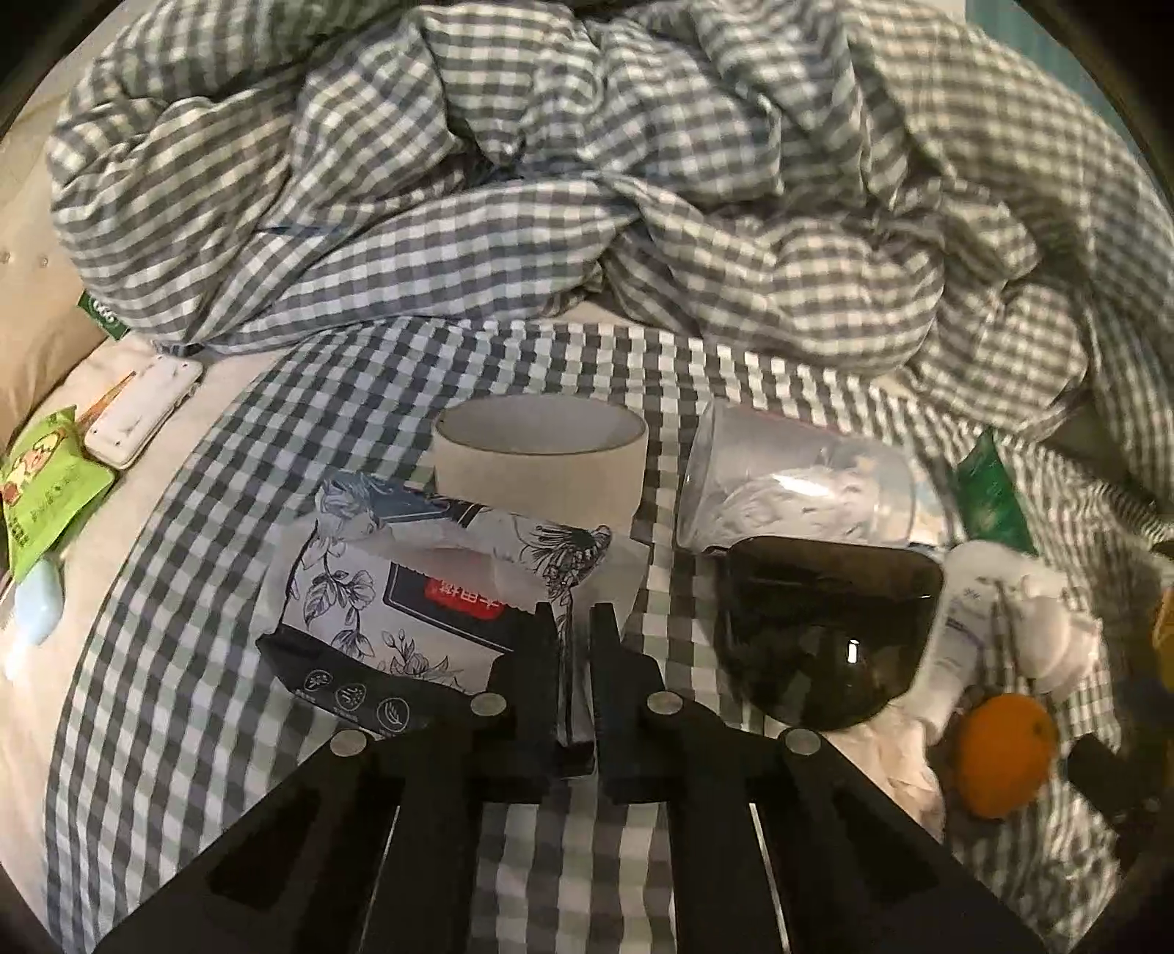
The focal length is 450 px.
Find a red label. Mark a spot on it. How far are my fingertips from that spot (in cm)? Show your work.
Where the fingertips would meet: pixel (569, 621), depth ≈ 13.1 cm
Red label: pixel (438, 591), depth ≈ 11.6 cm
Ahead = object depth − fingertip depth = 11.6 − 13.1 = -1.5 cm
Right of the fingertips ≈ -3.5 cm
Down from the fingertips ≈ -1.1 cm
Straight-line distance = √(ahead² + right² + down²) = √((-1.5)² + (-3.5)² + (-1.1)²) = 4.0 cm
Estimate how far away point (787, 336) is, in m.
0.25
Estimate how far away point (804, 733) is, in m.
0.07
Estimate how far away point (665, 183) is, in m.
0.23
